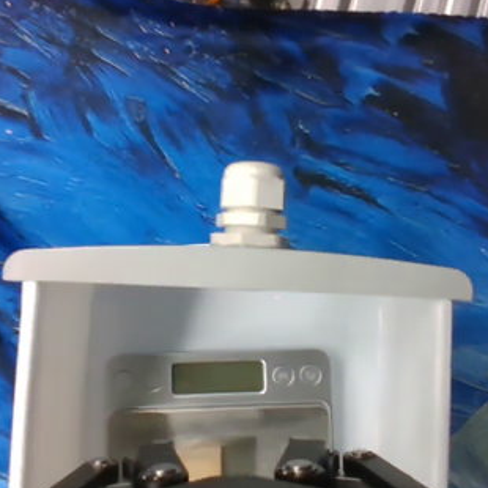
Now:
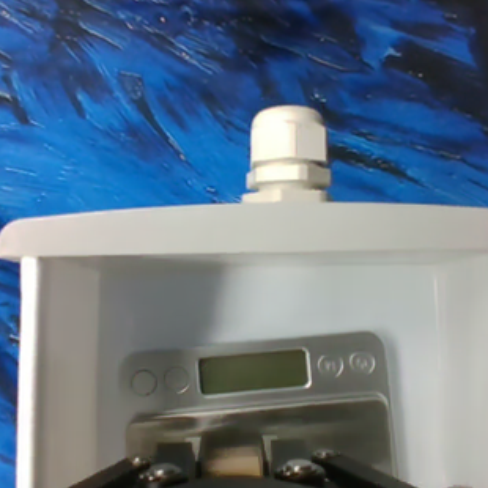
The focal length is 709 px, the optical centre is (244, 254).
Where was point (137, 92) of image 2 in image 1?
[141, 115]
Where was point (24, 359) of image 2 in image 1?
[21, 362]
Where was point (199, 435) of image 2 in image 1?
[168, 429]
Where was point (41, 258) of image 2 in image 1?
[40, 282]
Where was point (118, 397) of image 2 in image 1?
[101, 392]
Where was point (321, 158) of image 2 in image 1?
[279, 206]
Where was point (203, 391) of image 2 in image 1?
[174, 391]
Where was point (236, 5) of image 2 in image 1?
[234, 42]
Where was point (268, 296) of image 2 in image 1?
[235, 313]
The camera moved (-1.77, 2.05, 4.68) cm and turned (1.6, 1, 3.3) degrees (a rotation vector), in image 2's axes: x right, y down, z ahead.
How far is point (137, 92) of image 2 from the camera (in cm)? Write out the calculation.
In image 1: (141, 115)
Lens distortion: small
With the camera's turn undone = (141, 115) rotated by (-1.6, -1, -3.3) degrees = (122, 142)
Parallax in y = 142 - 92 = 50 px
Pixels from centre = 142 - 254 = -112 px
Depth = (focal length × move down - pixels from centre × move ahead) / parallax = (709 × 2.05 - (-112) × 4.68) / 50 = (1453.45 - (-524.16)) / 50 = 1977.61 / 50 = 39.6 cm
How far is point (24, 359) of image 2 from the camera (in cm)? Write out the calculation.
In image 1: (21, 362)
Lens distortion: small
With the camera's turn undone = (21, 362) rotated by (-1.6, -1, -3.3) degrees = (13, 396)
Parallax in y = 396 - 359 = 37 px
Pixels from centre = 396 - 254 = 142 px
Depth = (focal length × move down - pixels from centre × move ahead) / parallax = (709 × 2.05 - 142 × 4.68) / 37 = (1453.45 - 664.56) / 37 = 788.89 / 37 = 21.3 cm
